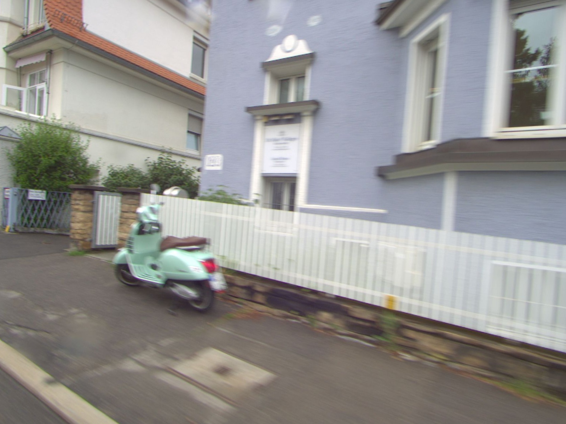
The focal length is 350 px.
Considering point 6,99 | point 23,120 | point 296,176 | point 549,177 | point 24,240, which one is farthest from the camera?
point 6,99

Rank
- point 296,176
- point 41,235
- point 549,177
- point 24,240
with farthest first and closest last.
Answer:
point 41,235
point 24,240
point 296,176
point 549,177

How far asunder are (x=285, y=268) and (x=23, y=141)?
8744 millimetres

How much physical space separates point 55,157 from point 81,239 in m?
3.74

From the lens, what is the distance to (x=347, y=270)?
4.12 metres

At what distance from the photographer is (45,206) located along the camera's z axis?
31.6 feet

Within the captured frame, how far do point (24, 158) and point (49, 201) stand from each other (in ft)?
4.00

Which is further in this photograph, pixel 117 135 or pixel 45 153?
pixel 117 135

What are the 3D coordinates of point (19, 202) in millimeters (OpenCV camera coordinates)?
(-6587, -230, 8847)

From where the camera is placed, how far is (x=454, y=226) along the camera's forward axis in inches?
164

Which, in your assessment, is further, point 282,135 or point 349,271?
point 282,135

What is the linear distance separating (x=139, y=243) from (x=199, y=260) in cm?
111

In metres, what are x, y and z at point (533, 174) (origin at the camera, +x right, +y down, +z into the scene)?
(2.72, -0.39, 3.76)

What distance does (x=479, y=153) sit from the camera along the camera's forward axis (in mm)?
4069

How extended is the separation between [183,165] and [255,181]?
8.81 m

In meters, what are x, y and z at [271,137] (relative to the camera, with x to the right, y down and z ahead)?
(-0.22, -1.41, 6.90)

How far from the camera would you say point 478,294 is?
10.9 feet

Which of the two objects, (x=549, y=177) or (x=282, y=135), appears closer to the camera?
(x=549, y=177)

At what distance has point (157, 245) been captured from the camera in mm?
4879

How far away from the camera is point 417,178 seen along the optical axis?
4.85m

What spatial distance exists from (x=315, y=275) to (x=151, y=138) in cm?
1122

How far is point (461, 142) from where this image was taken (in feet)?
13.7

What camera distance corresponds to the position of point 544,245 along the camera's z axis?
12.1ft
